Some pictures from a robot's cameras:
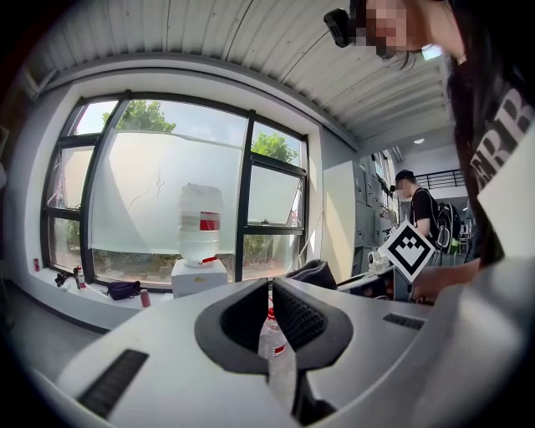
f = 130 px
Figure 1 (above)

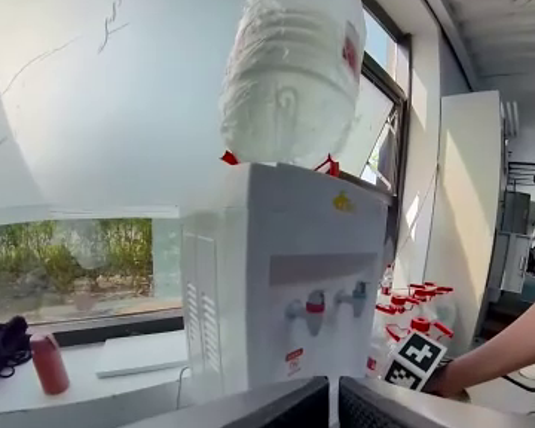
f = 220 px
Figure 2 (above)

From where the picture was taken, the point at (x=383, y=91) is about five feet away.
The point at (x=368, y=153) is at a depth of five feet.
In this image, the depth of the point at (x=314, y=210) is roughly one foot.
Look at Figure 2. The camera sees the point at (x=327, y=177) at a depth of one foot.
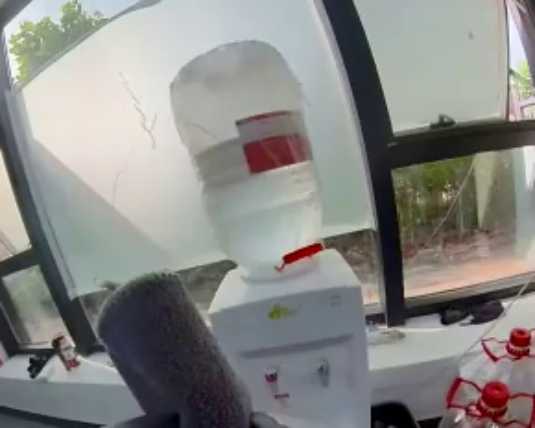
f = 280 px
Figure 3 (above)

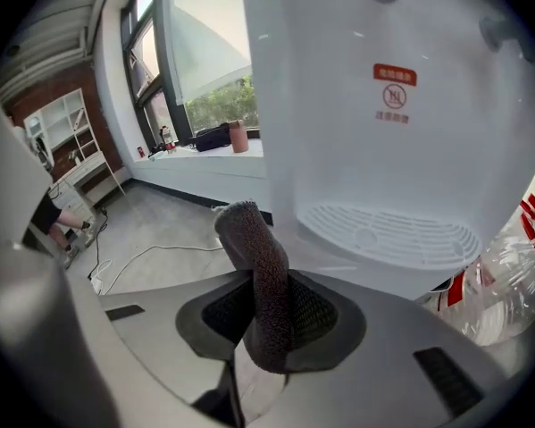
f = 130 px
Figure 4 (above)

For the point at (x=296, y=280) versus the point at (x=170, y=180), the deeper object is the point at (x=170, y=180).
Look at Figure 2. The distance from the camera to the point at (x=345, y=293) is one foot.
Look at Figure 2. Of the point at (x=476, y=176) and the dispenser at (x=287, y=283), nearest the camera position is the dispenser at (x=287, y=283).
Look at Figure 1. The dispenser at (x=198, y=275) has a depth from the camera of two feet.
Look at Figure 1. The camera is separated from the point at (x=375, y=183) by five feet.
